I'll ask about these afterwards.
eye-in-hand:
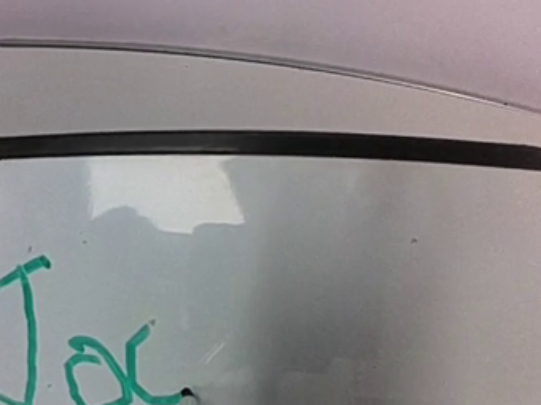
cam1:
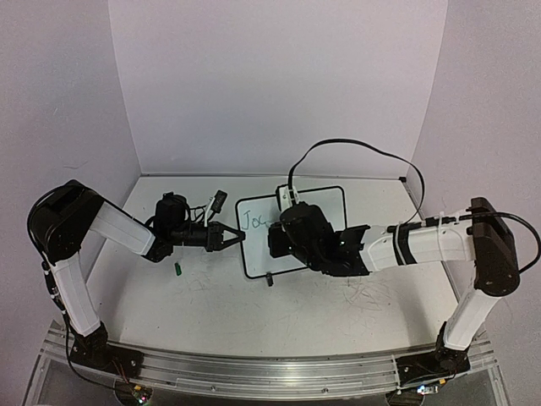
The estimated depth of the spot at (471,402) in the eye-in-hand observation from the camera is 5 in.
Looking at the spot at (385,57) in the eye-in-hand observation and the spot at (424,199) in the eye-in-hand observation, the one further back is the spot at (385,57) in the eye-in-hand observation.
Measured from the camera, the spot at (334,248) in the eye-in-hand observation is 5 in away.
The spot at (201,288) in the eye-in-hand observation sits 5 in from the camera.
